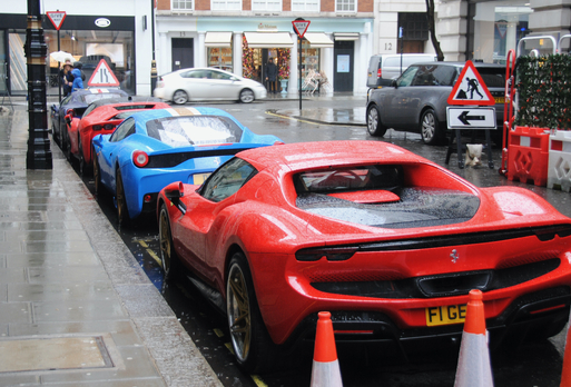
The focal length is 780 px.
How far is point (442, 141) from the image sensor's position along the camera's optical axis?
16146mm

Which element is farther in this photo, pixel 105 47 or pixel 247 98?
pixel 105 47

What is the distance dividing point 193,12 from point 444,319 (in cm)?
4130

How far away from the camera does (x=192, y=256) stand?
5.46 m

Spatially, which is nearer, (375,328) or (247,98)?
(375,328)

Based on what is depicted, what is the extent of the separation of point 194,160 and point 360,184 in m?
3.29

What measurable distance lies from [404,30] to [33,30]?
35.9 meters

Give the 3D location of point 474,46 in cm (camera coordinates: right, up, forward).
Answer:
(613, 478, 2532)

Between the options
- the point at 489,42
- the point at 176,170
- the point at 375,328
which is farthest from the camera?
the point at 489,42

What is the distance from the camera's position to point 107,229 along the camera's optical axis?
8.06 m

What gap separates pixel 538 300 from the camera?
13.4ft

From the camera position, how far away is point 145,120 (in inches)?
358

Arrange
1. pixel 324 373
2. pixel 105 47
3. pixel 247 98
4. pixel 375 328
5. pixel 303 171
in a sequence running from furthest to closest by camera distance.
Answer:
pixel 105 47 > pixel 247 98 > pixel 303 171 > pixel 375 328 > pixel 324 373

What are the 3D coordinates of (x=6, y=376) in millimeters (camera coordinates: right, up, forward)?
(-1449, -950, 3999)

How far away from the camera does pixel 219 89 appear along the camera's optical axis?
3230 centimetres

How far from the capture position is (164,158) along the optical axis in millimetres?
8025

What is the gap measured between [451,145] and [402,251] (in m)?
10.0

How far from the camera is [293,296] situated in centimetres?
379

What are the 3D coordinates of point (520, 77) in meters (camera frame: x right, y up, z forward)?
(3.60, 1.78, 12.01)

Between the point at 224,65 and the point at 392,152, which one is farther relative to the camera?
the point at 224,65

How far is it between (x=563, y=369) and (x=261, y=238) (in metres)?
1.59

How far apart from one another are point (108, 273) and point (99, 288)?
0.53 meters

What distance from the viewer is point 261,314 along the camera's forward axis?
13.3 ft
